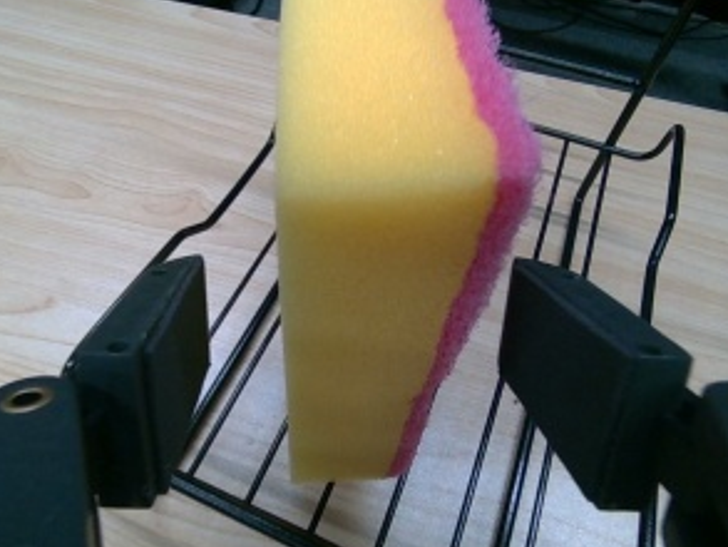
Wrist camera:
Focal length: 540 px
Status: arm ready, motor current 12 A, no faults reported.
Operator: How far does pixel (217, 50) lie from the point of view of this shot?
Robot: 32.6 centimeters
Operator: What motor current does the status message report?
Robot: The reported motor current is 12 A.
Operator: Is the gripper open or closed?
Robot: The gripper is open.
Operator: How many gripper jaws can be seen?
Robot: There are two gripper jaws.
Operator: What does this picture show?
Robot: A two-coloured sponge stands on a black wire rack on a wooden surface, with the dark jaws of a gripper on either side.
Operator: Figure out the depth difference between pixel (523, 369) and the closer pixel (311, 113)
Robot: 3.2 centimeters
